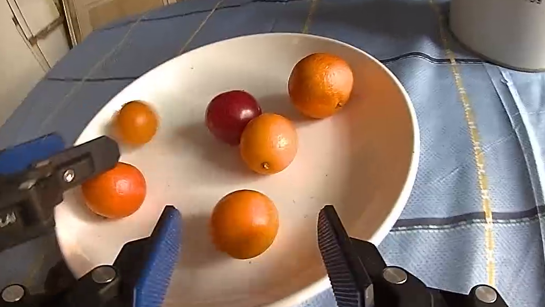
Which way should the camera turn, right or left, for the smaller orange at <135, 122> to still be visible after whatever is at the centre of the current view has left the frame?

left

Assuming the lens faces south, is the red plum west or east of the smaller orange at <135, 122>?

west

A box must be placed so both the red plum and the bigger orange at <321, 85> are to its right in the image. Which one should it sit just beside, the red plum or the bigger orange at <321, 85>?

the red plum

